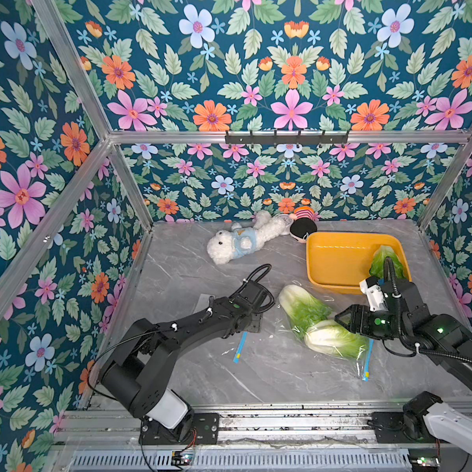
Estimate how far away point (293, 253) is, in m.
1.128
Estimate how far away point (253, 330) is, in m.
0.819
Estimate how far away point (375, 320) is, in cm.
64.6
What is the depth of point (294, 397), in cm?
81.0
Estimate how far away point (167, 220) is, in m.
1.251
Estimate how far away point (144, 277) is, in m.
1.067
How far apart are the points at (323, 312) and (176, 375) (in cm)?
47.0
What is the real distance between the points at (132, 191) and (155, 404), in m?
0.856
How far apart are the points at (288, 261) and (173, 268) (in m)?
0.437
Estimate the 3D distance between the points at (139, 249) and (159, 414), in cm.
79.3
